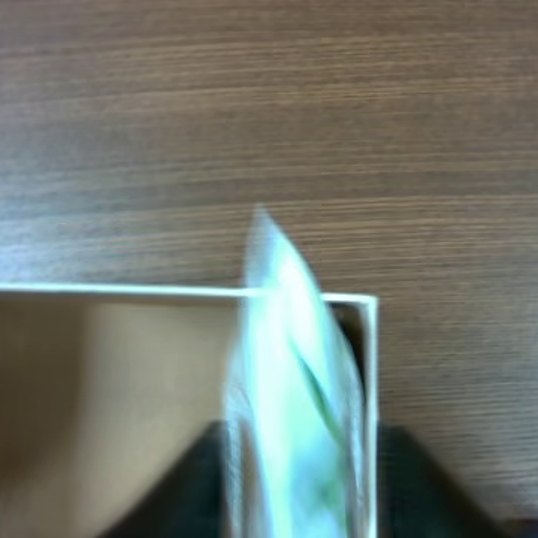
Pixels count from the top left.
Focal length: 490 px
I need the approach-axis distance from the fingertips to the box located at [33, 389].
4.8 in

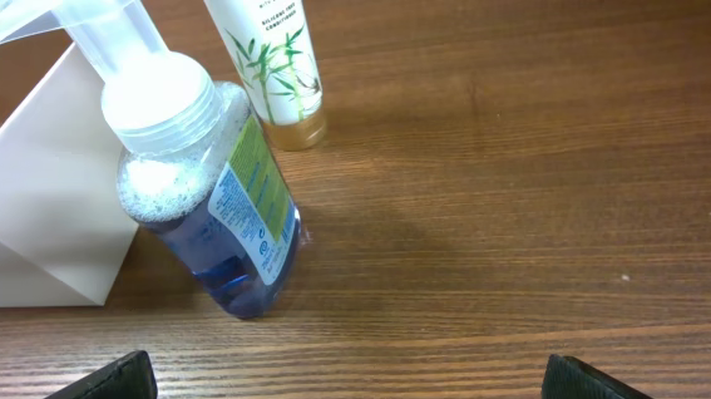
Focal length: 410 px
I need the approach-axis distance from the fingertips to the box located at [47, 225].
4.3 in

